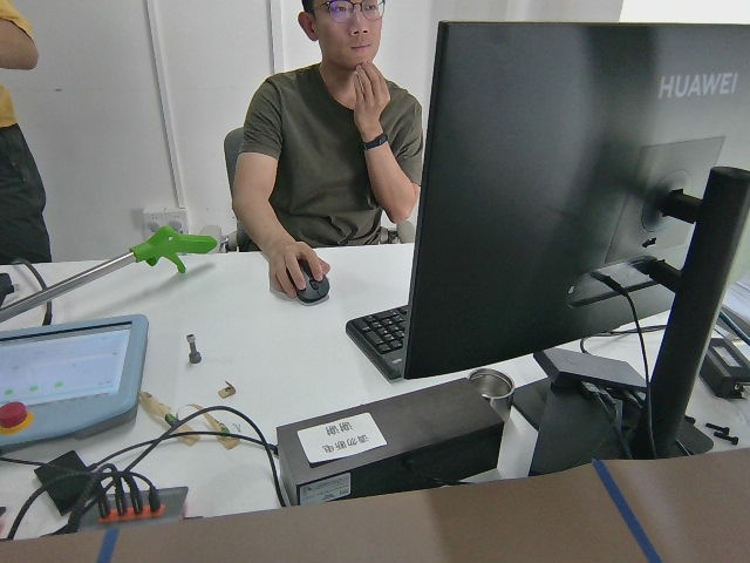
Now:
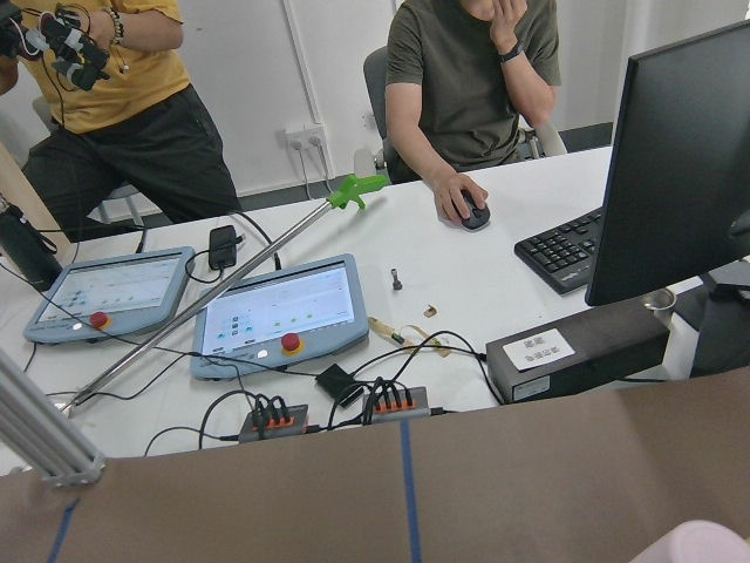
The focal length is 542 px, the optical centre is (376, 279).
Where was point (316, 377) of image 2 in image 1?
[39, 467]
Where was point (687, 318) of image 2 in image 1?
[527, 414]
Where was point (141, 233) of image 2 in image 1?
out of view
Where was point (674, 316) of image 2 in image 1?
[513, 410]
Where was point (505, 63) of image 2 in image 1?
[368, 151]
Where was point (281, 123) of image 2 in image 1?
[140, 202]
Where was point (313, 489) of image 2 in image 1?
out of view
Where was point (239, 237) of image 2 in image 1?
[11, 287]
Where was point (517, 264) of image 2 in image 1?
[346, 343]
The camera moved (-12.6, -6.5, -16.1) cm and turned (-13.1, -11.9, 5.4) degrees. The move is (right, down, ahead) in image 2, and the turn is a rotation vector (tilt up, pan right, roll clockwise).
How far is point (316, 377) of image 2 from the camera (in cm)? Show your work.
Match in image 1: (39, 467)
Lens distortion: small
With the camera's turn undone = (39, 467) rotated by (13.1, 11.9, -5.4) degrees = (202, 347)
Shift in x = 202 - 316 = -114 px
Pixels from centre = 202 - 376 = -174 px
Depth = (focal length * move right - pixels from centre * move ahead) / shift = (542 * (-12.6) - (-174) * (-16.1)) / (-114) = (-6829.2 - 2801.4) / (-114) = -9630.6 / (-114) = 84.5 cm
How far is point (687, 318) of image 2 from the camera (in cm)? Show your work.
Match in image 1: (527, 414)
Lens distortion: small
With the camera's turn undone = (527, 414) rotated by (13.1, 11.9, -5.4) degrees = (659, 272)
Shift in y = 272 - 318 = -46 px
Pixels from centre = 272 - 279 = -7 px
Depth = (focal length * move down - pixels from centre * move ahead) / shift = (542 * (-6.5) - (-7) * (-16.1)) / (-46) = (-3523 - 112.7) / (-46) = -3635.7 / (-46) = 79.0 cm
